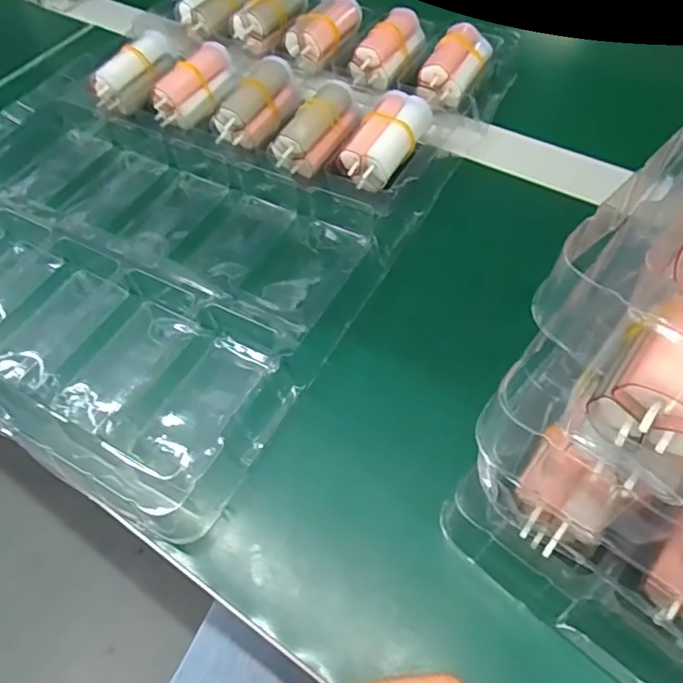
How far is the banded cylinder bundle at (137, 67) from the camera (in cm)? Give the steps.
Edges: (99, 105), (170, 42)
Physical size ~ 6.9 cm
Size in pixels = sqrt((170 - 99)**2 + (105 - 42)**2) = 95 px
Focal length ~ 560 px
Depth = focal length * physical size / size in pixels = 560 * 6.9 / 95 = 40.7 cm
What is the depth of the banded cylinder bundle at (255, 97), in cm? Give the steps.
Edges: (286, 62), (216, 143)
Physical size ~ 7.3 cm
Size in pixels = sqrt((286 - 216)**2 + (143 - 62)**2) = 107 px
Depth = focal length * physical size / size in pixels = 560 * 7.3 / 107 = 38.2 cm
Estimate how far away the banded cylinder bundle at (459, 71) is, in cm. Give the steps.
Edges: (476, 28), (428, 100)
Physical size ~ 6.0 cm
Size in pixels = sqrt((476 - 428)**2 + (100 - 28)**2) = 87 px
Depth = focal length * physical size / size in pixels = 560 * 6.0 / 87 = 38.6 cm
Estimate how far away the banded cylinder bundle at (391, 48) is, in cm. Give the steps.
Edges: (415, 12), (355, 84)
Physical size ~ 6.9 cm
Size in pixels = sqrt((415 - 355)**2 + (84 - 12)**2) = 94 px
Depth = focal length * physical size / size in pixels = 560 * 6.9 / 94 = 41.1 cm
